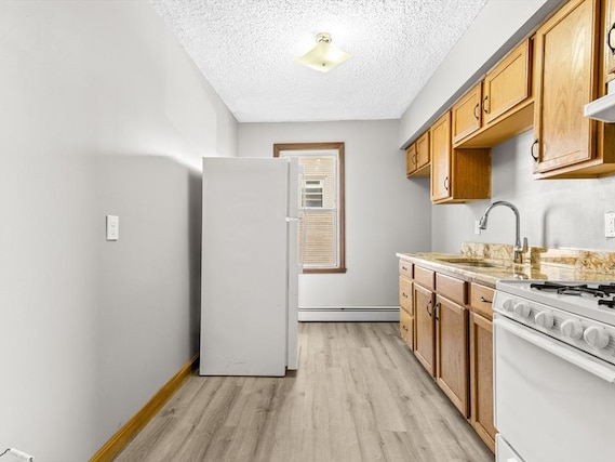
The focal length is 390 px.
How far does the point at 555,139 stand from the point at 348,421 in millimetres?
1851

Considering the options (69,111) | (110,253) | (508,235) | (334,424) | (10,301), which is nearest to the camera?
(10,301)

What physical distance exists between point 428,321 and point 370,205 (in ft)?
7.24

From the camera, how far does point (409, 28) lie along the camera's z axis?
2.67 metres

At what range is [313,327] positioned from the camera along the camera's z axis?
15.0 ft

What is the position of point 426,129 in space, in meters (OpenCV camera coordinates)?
(1.19, -1.02, 3.89)

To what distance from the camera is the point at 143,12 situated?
7.43 ft

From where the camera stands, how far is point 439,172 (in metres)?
3.51

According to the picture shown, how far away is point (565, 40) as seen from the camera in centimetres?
173

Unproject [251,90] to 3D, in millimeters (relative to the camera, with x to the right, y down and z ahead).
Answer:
(-552, -1381, 3826)

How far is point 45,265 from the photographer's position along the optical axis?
1.43 m

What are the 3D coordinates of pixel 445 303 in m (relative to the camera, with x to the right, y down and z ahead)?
(0.87, 0.45, 2.42)

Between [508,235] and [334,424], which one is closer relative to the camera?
[334,424]

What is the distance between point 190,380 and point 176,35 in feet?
8.30

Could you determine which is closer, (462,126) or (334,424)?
(334,424)

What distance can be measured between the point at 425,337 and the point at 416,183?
236cm

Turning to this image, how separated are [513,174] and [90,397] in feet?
9.43

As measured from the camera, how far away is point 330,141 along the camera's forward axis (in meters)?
4.81

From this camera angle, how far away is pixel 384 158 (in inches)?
188

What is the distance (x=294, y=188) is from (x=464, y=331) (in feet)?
5.45

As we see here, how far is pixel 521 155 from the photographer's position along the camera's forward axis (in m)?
2.65

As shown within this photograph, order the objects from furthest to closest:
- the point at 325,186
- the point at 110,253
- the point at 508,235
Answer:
the point at 325,186 → the point at 508,235 → the point at 110,253

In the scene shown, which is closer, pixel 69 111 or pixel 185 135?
pixel 69 111
